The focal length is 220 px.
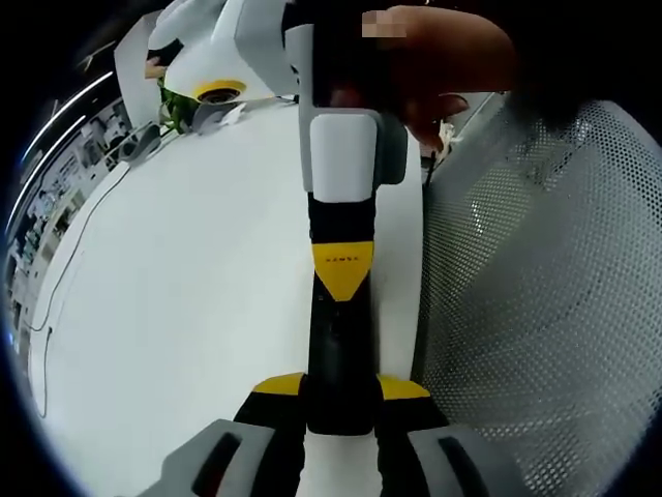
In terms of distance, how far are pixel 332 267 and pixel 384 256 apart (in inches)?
3.33

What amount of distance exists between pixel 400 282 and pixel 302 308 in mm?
74

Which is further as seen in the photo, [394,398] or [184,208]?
[184,208]

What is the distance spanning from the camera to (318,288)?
14.4 cm

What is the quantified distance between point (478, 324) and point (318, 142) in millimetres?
130

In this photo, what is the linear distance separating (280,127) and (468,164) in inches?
12.91

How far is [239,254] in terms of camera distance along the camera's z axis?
175 mm

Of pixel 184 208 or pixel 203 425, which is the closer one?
pixel 203 425

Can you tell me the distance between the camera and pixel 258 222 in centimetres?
19.5

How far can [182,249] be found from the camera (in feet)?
0.593

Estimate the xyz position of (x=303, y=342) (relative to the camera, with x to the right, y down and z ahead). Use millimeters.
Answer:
(-25, 51, 135)

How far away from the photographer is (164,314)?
14.2 cm

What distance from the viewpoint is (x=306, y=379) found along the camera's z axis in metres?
0.107

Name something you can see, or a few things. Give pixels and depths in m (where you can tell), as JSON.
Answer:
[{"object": "thin cable", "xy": [71, 259]}, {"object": "white table", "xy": [186, 300], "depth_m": 0.151}, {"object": "slim black remote control", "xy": [336, 346], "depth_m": 0.122}, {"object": "green plant", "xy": [175, 105]}]

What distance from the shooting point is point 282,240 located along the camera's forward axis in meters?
0.181

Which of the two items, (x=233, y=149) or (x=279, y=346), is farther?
(x=233, y=149)

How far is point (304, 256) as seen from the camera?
17.2 centimetres

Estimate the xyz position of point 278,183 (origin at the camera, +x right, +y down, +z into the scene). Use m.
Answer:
(-0.071, -0.090, 0.228)
